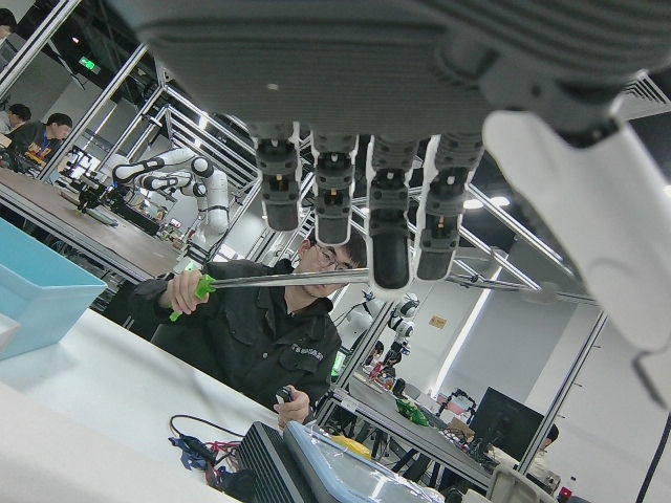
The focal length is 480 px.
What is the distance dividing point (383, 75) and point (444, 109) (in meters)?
0.019

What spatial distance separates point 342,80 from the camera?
0.346 feet

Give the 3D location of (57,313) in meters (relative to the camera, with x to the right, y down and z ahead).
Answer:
(-0.355, 0.082, 0.614)

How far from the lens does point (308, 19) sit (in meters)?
0.092

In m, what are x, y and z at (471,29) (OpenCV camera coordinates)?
(0.023, -0.037, 0.083)

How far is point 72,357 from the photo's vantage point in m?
0.688

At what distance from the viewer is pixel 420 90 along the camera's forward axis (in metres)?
0.107

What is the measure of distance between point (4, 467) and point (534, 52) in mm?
312

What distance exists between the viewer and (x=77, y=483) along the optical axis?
0.916 feet

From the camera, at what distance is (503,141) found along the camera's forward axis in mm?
101

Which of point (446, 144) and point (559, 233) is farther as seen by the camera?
point (446, 144)

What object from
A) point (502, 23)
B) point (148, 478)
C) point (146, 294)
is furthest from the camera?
point (146, 294)

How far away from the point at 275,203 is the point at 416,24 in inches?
6.17

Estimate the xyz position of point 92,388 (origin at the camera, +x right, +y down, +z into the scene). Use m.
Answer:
(-0.323, 0.184, 0.640)

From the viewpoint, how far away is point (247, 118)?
126mm

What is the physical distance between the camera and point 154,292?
1066mm

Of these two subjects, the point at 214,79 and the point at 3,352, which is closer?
the point at 214,79

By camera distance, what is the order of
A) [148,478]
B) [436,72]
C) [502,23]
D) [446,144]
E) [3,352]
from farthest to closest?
1. [3,352]
2. [148,478]
3. [446,144]
4. [436,72]
5. [502,23]

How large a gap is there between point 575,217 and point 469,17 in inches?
1.67

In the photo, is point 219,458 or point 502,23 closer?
point 502,23

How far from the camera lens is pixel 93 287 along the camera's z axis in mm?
683

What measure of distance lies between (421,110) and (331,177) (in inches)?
4.56

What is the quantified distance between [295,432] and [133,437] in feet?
0.654
